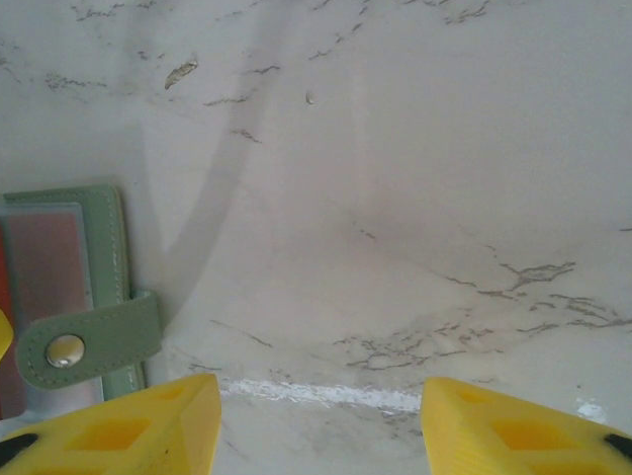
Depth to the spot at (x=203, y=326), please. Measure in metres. Approx. 0.146 metres.
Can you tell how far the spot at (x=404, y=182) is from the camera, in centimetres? Approx. 11.7 centimetres.
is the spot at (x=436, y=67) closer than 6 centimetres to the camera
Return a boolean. False
